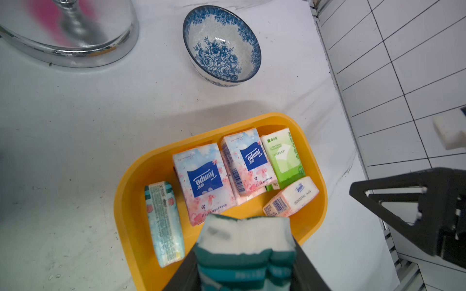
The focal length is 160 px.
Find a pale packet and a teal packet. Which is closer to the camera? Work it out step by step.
Pale packet: at (164, 224), depth ≈ 15.6 cm
Teal packet: at (242, 227), depth ≈ 7.7 cm
Depths: 7.7 < 15.6
Closer to the camera: teal packet
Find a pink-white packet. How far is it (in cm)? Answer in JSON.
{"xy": [289, 199], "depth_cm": 19.8}
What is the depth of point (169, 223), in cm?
15.7
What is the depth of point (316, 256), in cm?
28.5
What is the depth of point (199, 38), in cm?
25.4
